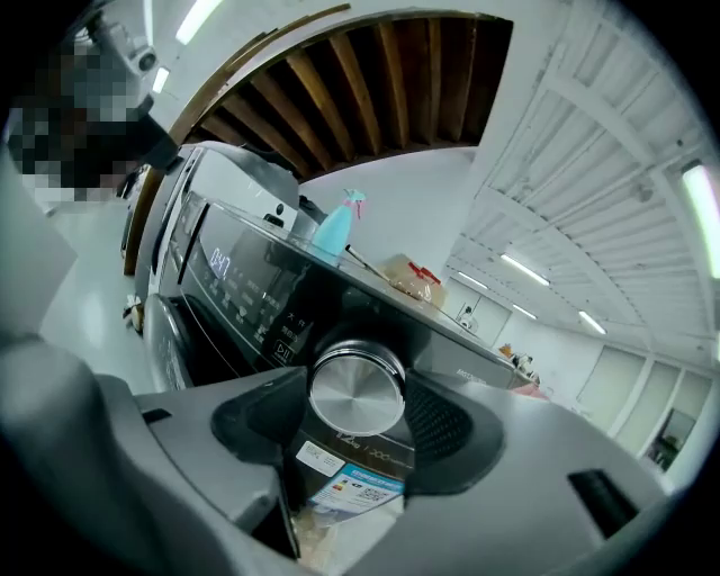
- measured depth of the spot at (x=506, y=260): 2.713 m
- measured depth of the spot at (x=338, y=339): 0.102 m
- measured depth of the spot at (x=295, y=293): 0.109 m
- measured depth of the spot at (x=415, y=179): 1.517 m
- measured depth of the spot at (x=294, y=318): 0.108 m
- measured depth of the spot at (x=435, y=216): 1.566 m
